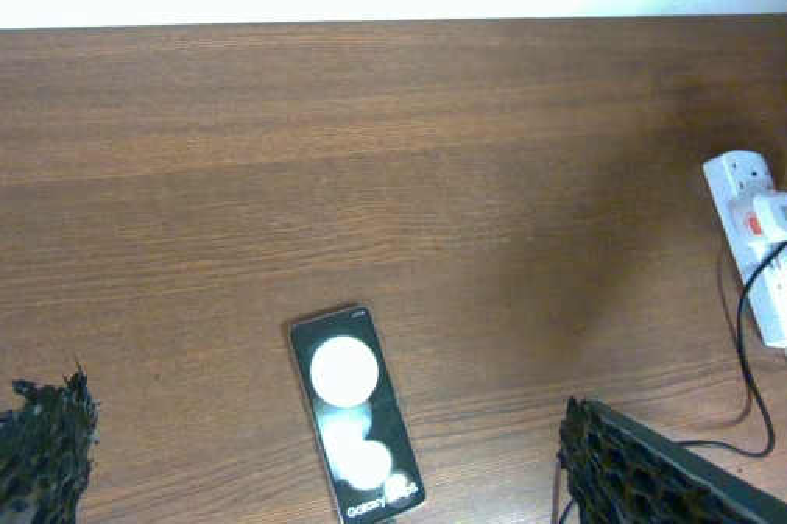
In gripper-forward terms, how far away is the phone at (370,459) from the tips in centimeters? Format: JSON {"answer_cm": 21.8}
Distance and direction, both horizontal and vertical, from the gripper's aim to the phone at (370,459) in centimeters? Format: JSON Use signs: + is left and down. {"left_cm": -2.7, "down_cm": 26.1}
